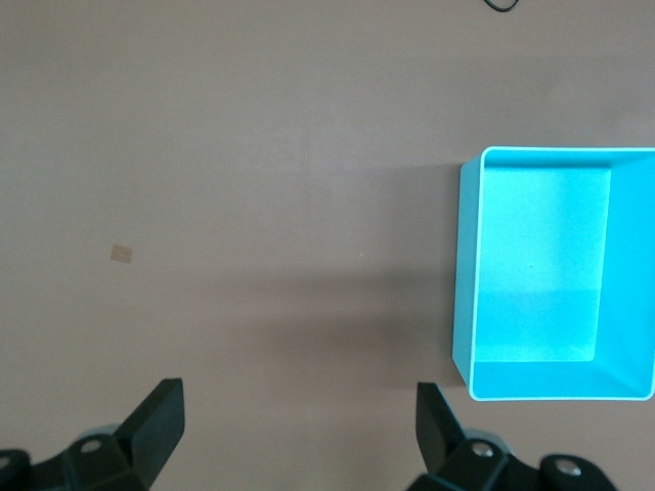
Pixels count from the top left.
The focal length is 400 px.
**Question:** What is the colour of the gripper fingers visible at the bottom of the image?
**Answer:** The gripper fingers are black.

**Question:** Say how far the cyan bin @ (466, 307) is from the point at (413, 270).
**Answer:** 93 mm.

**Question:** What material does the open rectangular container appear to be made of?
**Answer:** The container appears to be made of plastic.

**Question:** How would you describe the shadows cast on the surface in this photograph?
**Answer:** Soft and diffuse

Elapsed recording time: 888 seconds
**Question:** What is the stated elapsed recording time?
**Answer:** The stated elapsed recording time is 888 seconds.

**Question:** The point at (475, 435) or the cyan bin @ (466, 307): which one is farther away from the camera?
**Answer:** The point at (475, 435).

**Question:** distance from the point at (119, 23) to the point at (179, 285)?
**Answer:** 376 mm.

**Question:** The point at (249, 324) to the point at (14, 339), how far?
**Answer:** 355 mm.

